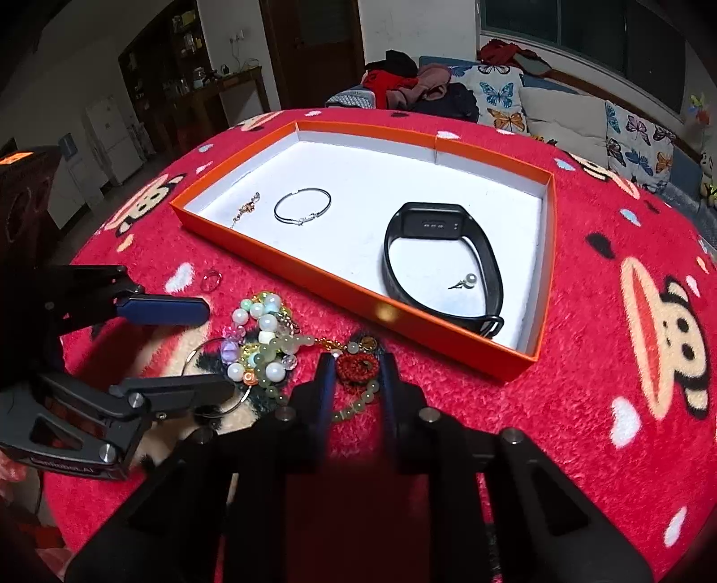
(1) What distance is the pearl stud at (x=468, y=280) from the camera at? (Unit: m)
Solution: 0.16 m or so.
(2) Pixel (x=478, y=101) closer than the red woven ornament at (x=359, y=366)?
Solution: No
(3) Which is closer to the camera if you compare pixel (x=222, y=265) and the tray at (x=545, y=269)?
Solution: The tray at (x=545, y=269) is nearer the lens.
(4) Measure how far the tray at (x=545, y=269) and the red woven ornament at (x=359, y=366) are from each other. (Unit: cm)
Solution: Roughly 12 cm in a straight line.
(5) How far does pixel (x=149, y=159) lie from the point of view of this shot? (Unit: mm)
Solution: 2946 mm or so.
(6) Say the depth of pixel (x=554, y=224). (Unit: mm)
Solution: Its depth is about 142 mm.
